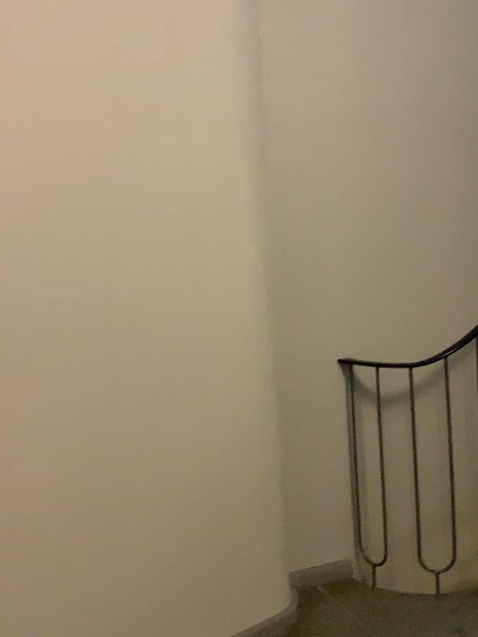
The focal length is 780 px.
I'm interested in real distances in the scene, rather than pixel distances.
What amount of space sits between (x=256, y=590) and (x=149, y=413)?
843 millimetres

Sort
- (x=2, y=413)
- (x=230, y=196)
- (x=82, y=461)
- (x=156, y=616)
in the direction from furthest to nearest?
(x=230, y=196)
(x=156, y=616)
(x=82, y=461)
(x=2, y=413)

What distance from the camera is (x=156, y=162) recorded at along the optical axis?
2.43 m

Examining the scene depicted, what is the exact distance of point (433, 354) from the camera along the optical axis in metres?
3.19

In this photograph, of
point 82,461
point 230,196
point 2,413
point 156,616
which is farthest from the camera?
point 230,196

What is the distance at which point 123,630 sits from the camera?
7.79 ft

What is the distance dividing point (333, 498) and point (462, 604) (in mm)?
637

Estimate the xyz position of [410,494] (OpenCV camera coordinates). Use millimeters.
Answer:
(729, 746, 3325)

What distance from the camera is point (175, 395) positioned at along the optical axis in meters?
2.51

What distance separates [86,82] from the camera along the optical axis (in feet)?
7.26

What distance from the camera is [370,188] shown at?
3244 mm

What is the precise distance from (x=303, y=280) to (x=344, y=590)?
49.0 inches

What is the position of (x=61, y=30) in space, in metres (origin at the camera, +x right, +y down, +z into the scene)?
(-0.48, -0.78, 2.13)

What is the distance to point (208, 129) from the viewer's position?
2.58 m

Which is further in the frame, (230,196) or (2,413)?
(230,196)

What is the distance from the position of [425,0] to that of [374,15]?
0.89 ft

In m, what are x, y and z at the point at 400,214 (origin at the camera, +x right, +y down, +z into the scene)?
(0.69, -0.44, 3.31)

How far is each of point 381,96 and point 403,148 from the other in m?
0.24

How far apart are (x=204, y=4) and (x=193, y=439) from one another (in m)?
1.42

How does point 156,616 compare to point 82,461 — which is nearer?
point 82,461

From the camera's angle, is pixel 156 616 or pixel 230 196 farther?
pixel 230 196

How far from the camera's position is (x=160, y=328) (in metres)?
2.46

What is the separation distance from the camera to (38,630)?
210 centimetres
